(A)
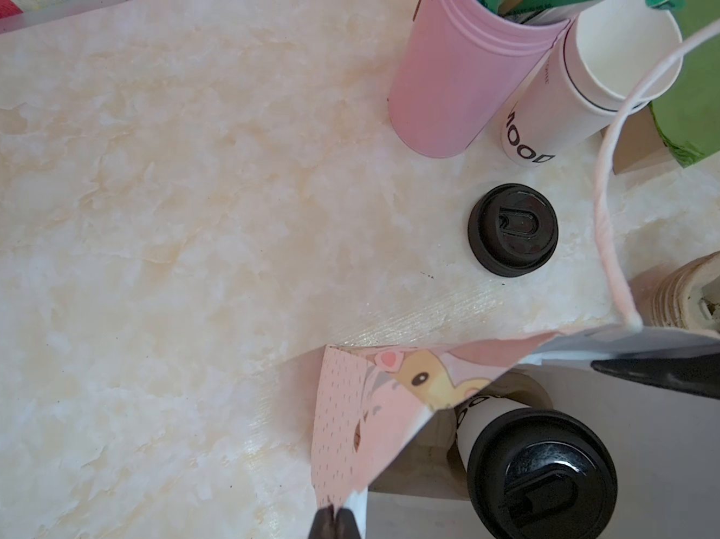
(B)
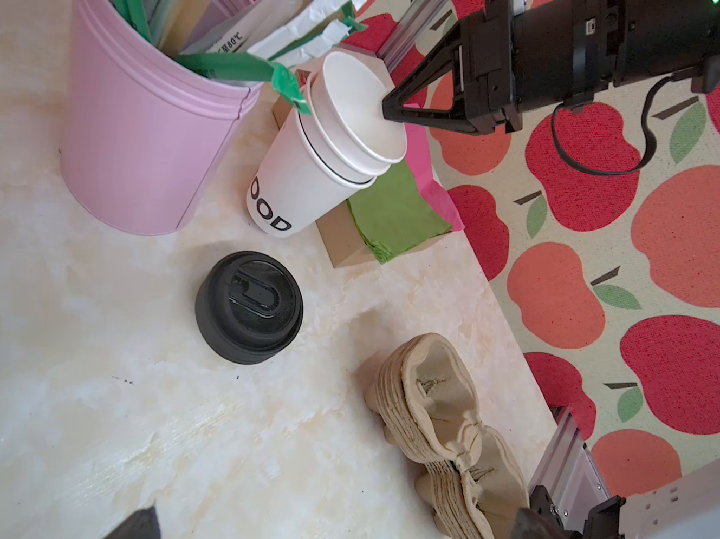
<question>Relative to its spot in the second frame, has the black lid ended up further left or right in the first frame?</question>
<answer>right</answer>
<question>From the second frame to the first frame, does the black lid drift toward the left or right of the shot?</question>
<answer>right</answer>
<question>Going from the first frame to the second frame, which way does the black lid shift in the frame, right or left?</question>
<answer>left</answer>
